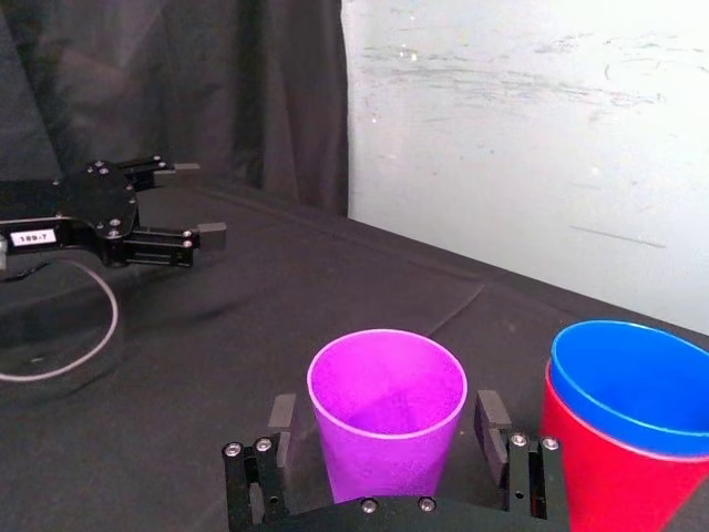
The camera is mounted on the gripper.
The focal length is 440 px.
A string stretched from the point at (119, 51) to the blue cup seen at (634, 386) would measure 74.6 cm.
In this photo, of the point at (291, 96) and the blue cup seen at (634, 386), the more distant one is the point at (291, 96).
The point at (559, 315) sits 36.3 cm from the camera.
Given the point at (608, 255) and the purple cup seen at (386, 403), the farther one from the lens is the point at (608, 255).
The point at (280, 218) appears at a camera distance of 55.9 cm.
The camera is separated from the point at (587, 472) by 15.8 cm.
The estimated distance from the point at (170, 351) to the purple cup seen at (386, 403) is 18.3 cm.
